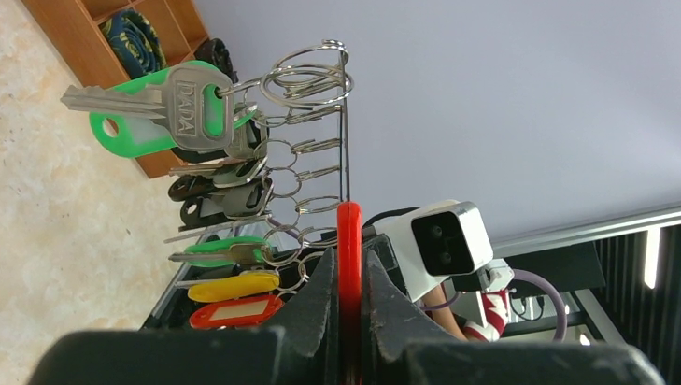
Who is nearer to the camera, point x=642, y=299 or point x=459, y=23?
point x=459, y=23
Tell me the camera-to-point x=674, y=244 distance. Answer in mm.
2910
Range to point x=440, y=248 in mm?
262
